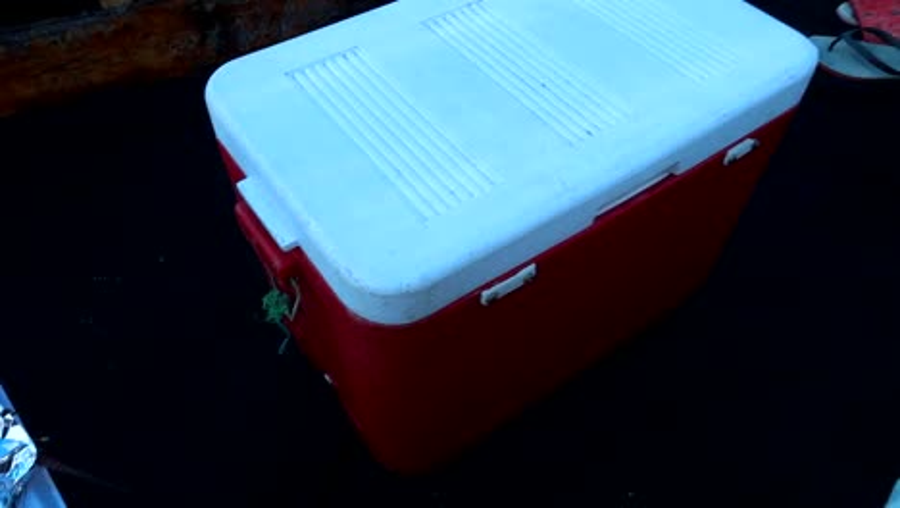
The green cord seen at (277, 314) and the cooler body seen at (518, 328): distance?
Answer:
A string stretched from the green cord seen at (277, 314) to the cooler body seen at (518, 328) would measure 257 millimeters.
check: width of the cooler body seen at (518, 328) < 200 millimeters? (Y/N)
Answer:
N
